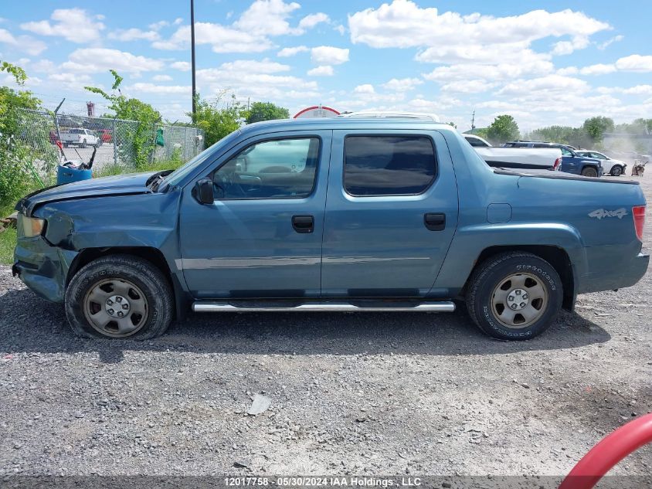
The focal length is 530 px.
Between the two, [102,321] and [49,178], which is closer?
[102,321]

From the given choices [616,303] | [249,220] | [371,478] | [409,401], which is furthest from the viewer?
[616,303]

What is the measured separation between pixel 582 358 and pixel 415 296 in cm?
141

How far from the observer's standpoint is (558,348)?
14.8 feet

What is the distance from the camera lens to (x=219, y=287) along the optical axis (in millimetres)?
4423

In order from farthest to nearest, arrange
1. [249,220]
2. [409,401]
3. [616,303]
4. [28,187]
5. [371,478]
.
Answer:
[28,187] → [616,303] → [249,220] → [409,401] → [371,478]

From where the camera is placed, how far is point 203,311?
4.34m

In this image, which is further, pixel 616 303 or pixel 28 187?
pixel 28 187

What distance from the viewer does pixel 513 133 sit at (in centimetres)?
6729

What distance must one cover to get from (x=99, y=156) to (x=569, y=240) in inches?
484

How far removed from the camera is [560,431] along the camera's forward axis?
10.7 feet

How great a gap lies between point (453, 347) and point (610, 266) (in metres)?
1.52

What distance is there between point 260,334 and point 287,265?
0.74 meters

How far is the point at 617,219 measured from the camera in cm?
449

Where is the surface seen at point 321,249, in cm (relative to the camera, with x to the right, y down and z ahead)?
(-3, 4, 431)

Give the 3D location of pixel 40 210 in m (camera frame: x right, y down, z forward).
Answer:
(-2.35, -0.28, 4.40)

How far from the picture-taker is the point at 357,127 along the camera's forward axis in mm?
4457

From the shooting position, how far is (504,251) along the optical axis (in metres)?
4.53

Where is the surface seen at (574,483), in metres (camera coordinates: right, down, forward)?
(0.79, 0.76, 1.70)

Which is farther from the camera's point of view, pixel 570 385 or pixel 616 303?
pixel 616 303

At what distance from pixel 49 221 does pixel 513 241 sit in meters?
3.80

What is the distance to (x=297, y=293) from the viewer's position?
448cm

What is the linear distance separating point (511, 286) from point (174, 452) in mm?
2996
